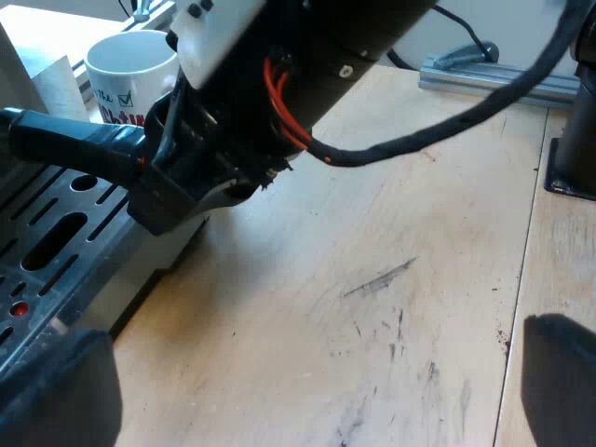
1. Please identify which of the holder near (65, 140) and the spot at pixel (106, 50) is nearest the camera.
holder near (65, 140)
2. How far from the camera would you say the spot at pixel (550, 205) is? Give it in cm. Digits only.
47.4
3. What's the distance to the spot at pixel (76, 75) from the camera position? Give it in cm. Digits only.
59.2
